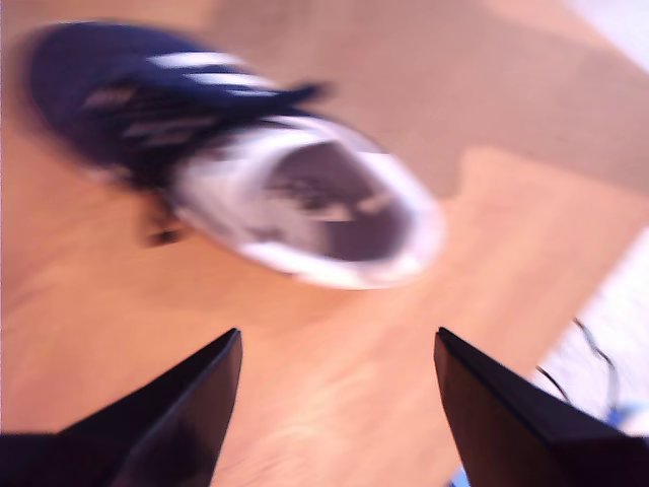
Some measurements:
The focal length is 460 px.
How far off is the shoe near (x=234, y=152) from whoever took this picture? 209 mm
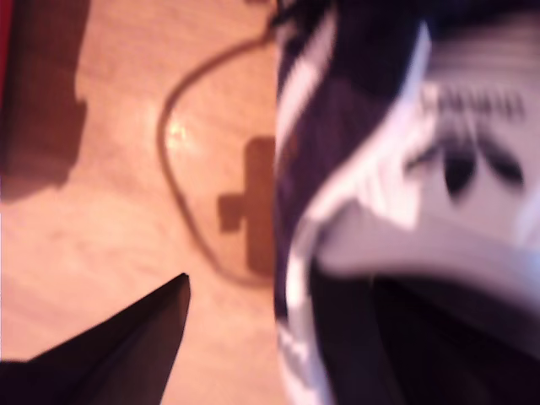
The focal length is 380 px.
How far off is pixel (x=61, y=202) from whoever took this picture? 180 mm
